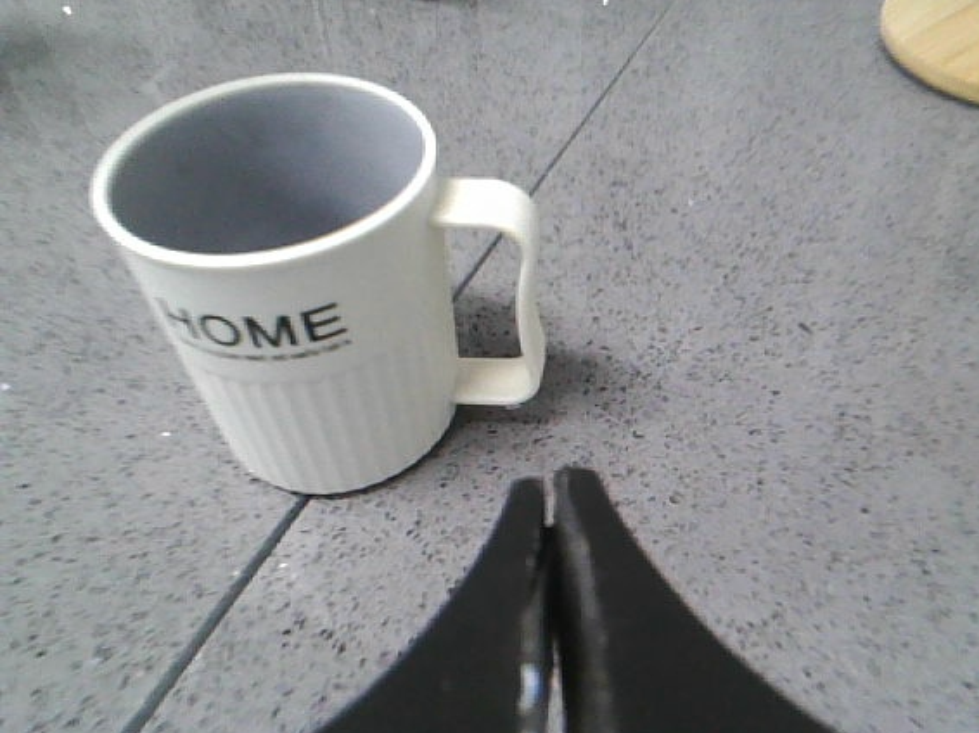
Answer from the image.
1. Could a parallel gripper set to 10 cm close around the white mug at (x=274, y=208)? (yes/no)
Yes.
